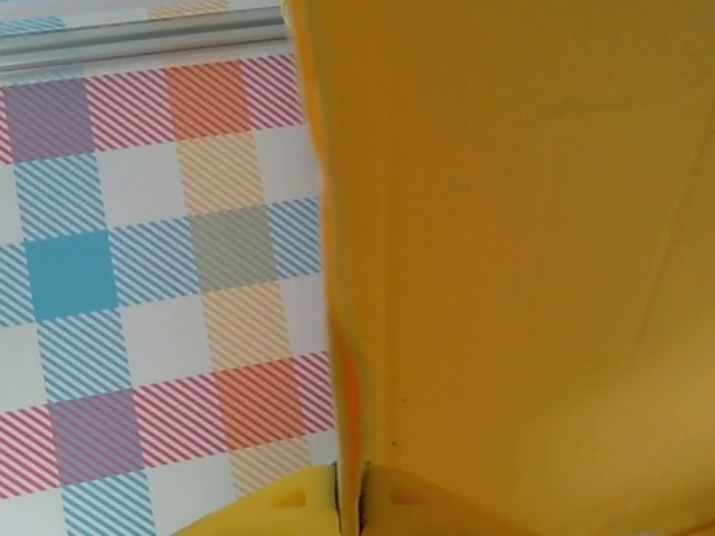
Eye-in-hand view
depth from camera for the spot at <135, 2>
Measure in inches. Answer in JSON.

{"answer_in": 24.3}

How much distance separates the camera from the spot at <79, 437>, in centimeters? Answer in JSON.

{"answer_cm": 62.8}

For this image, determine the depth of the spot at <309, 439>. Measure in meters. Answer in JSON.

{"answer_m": 0.669}

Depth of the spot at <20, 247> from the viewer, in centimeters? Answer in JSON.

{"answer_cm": 63.9}

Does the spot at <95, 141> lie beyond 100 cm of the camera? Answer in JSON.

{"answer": false}

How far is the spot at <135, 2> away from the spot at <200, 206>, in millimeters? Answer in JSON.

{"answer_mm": 219}

